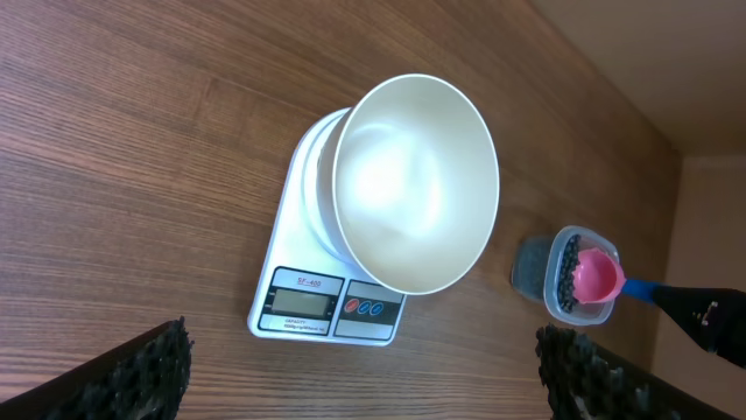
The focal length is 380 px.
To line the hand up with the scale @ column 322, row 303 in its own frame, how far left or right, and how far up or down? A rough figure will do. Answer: 5 centimetres left / 15 centimetres down.
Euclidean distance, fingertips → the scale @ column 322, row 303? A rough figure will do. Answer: ~25 centimetres.
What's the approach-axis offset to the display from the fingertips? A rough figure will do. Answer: ~19 centimetres.
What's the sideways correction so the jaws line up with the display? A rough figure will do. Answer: 7 centimetres left.
